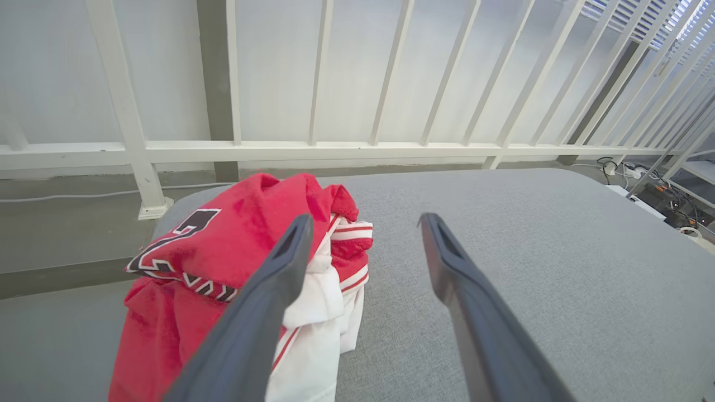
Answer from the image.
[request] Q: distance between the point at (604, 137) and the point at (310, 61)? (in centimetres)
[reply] Somewhere around 142.9 cm.
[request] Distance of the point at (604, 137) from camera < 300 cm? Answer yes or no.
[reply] yes
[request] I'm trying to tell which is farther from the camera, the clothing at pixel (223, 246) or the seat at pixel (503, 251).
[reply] The seat, I'd say.
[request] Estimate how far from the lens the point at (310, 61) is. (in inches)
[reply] The camera is 32.1 in from the point at (310, 61).
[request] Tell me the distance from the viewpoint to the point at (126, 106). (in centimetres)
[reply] Maybe 51.7 cm.
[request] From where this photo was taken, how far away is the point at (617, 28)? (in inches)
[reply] Depth: 34.5 in.
